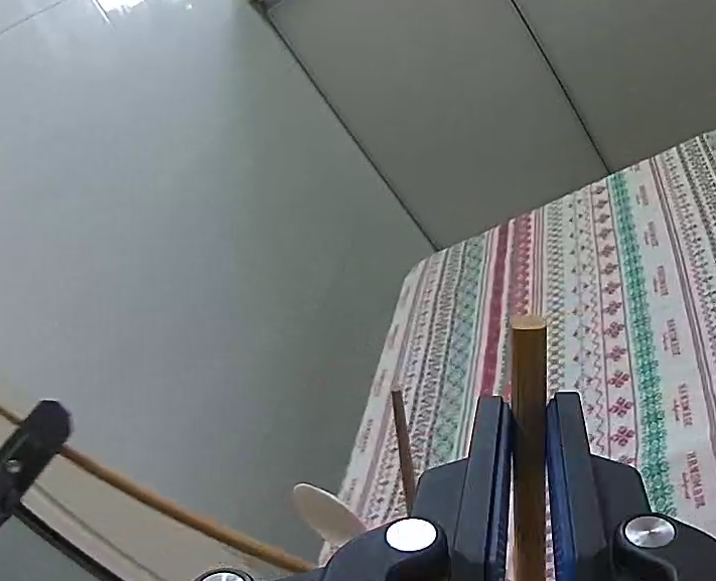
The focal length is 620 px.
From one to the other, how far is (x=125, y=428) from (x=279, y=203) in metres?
0.456

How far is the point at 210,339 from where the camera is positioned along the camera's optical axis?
77.6 centimetres

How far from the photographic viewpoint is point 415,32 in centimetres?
102.5

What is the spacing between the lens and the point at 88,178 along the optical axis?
693mm

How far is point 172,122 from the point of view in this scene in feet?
2.730

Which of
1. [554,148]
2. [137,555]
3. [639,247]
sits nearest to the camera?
[137,555]

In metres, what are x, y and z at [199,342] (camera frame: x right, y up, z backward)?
(-0.200, -0.065, -0.759)

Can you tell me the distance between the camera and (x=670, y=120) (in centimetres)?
98.1

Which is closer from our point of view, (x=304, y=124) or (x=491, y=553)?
(x=491, y=553)

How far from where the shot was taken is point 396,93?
1.114 m

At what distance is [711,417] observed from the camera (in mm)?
367

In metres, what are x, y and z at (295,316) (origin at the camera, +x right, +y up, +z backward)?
(-0.093, -0.038, -0.913)

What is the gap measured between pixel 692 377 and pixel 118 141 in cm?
69.8

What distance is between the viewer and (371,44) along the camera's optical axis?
1066 mm

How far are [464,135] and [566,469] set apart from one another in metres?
1.097

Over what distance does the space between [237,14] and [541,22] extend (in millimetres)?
535

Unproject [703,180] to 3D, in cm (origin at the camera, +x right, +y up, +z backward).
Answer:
(34.3, 11.1, -54.6)

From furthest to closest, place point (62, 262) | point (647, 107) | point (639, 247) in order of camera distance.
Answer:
point (647, 107) > point (62, 262) > point (639, 247)

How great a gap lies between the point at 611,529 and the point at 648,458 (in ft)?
1.121

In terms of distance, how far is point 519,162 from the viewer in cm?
112.9

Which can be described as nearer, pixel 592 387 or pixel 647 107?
pixel 592 387

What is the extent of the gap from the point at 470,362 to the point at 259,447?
0.324 metres

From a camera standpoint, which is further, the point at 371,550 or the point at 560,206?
the point at 560,206
